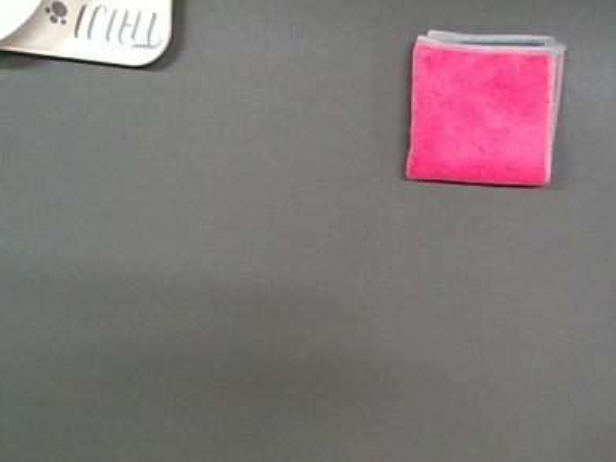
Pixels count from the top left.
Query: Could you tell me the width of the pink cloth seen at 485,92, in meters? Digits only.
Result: 0.117
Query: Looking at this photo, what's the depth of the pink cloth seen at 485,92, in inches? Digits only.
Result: 19.8
